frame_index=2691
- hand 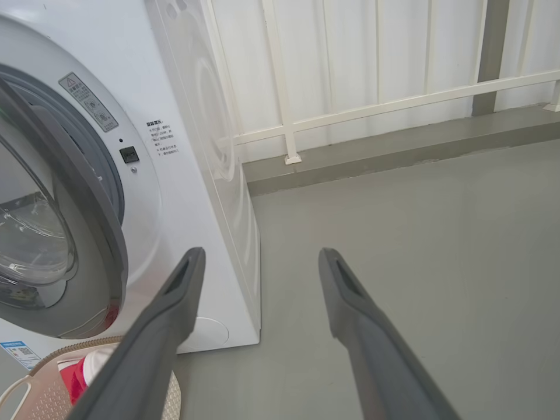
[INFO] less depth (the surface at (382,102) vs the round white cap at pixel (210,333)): the round white cap at pixel (210,333)
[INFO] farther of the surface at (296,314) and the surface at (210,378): the surface at (296,314)
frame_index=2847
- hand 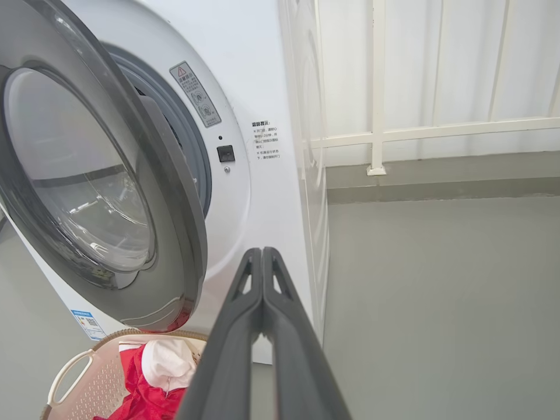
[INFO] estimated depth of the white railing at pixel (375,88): 931 millimeters
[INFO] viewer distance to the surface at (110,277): 412 millimeters
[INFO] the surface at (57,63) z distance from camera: 207 millimeters
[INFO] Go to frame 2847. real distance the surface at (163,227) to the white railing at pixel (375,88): 889 millimeters
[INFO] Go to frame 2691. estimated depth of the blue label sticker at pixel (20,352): 537 millimeters
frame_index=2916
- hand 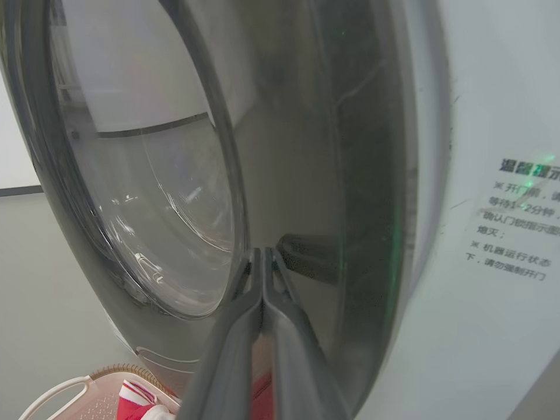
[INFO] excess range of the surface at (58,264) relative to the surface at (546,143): 683 millimeters
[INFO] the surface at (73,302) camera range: 648 millimeters
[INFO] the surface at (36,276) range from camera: 719 millimeters
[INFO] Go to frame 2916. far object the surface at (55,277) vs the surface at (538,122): the surface at (55,277)
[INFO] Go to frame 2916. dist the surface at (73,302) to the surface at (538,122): 846 millimeters
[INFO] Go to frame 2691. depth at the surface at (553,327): 470 millimeters
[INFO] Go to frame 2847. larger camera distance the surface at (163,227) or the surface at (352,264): the surface at (352,264)
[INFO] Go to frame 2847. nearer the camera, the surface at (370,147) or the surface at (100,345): the surface at (100,345)
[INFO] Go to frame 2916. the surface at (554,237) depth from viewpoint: 92 millimeters
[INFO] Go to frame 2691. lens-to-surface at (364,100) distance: 1082 millimeters
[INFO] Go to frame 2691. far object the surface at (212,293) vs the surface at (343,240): the surface at (343,240)
